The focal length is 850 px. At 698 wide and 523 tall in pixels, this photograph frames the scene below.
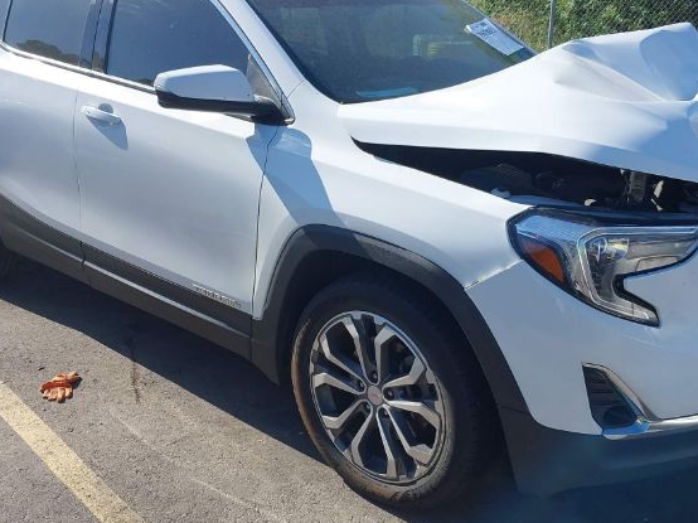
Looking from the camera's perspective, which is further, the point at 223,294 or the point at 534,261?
the point at 223,294

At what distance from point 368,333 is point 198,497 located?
2.91 ft

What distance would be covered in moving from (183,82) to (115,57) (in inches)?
37.1

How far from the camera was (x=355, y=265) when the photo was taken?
9.64 feet

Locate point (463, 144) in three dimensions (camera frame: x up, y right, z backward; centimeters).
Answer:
(37, 36, -265)

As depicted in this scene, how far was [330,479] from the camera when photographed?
3210 millimetres

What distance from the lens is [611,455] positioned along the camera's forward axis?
2.47m

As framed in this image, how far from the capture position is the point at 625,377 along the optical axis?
241 centimetres

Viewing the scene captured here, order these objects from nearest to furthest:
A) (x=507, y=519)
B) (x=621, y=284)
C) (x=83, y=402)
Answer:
(x=621, y=284) < (x=507, y=519) < (x=83, y=402)

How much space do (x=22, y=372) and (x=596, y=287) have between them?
9.06 ft

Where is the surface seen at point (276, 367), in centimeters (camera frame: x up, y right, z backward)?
(-40, -27, -322)

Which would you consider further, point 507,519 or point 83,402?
point 83,402

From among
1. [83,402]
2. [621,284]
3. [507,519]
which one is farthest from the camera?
[83,402]

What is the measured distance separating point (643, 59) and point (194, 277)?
1922 millimetres

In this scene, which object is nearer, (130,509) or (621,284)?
(621,284)

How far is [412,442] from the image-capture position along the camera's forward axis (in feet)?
9.34

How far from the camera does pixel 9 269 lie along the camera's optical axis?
4.85 m

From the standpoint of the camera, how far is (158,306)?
3631 millimetres

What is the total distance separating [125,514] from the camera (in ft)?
9.79

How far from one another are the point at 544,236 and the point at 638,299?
1.04 feet

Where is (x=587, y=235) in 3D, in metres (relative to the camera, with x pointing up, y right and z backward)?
(0.08, 0.68, -2.41)

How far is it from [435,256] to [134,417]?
170cm

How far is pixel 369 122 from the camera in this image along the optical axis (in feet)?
9.31
